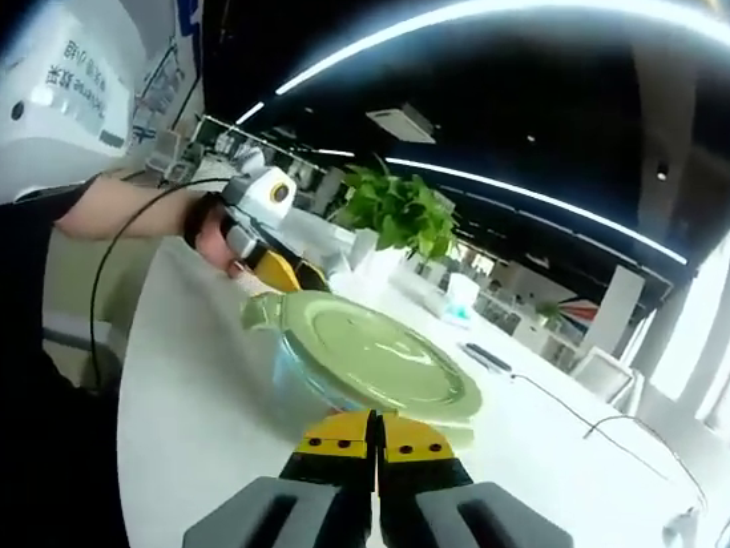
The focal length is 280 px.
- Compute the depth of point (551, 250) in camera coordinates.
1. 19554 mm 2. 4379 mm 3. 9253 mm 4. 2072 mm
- 2
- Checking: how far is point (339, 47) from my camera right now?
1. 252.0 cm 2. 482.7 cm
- 1
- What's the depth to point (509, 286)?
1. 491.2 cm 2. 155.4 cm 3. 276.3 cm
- 1
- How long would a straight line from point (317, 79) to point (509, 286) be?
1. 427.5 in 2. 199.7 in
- 2
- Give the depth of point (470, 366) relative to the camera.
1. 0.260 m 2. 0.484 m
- 2
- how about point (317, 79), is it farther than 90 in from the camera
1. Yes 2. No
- 1
